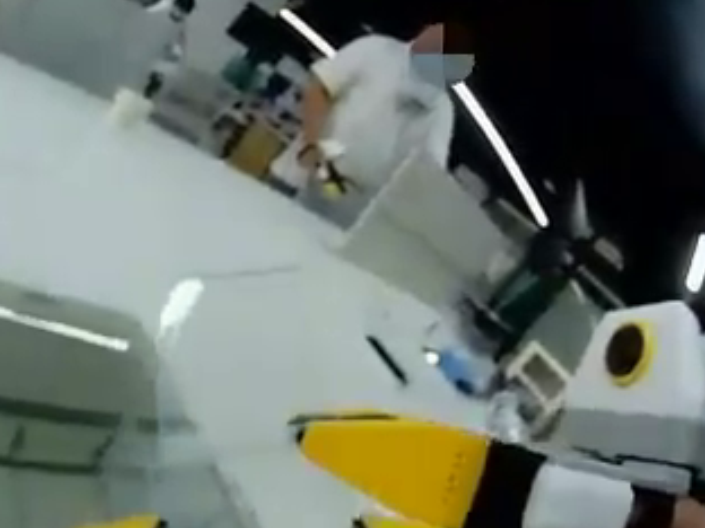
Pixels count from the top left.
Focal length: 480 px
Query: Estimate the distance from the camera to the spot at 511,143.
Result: about 5.23 m
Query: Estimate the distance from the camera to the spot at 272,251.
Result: about 0.88 m
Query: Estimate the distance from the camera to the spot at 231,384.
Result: about 0.43 m
